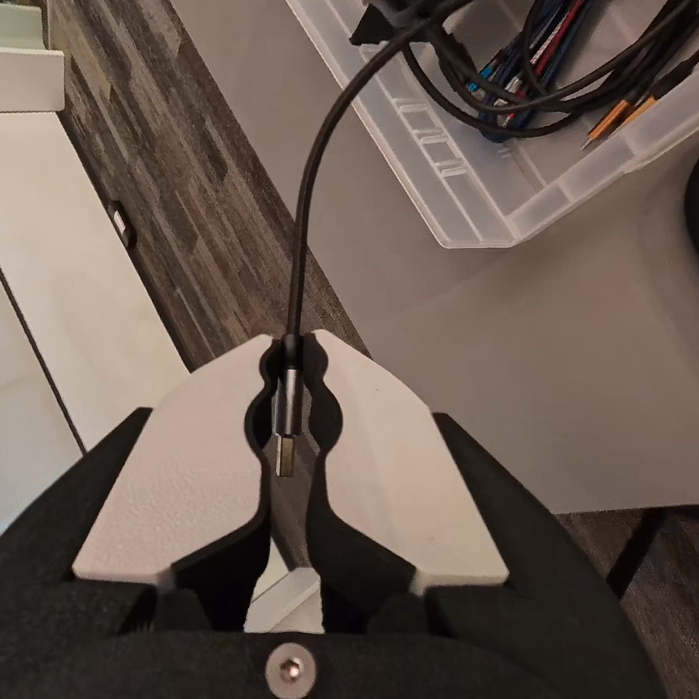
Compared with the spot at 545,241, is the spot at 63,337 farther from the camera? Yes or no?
yes
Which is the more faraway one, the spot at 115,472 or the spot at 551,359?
spot at 551,359
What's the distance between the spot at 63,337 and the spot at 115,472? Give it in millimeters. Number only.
2699
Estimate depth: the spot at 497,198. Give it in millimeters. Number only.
279
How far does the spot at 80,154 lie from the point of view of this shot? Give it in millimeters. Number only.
2809
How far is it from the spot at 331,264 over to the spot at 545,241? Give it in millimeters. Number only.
205
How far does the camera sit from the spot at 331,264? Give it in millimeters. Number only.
453
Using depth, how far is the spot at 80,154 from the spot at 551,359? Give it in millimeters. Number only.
3455
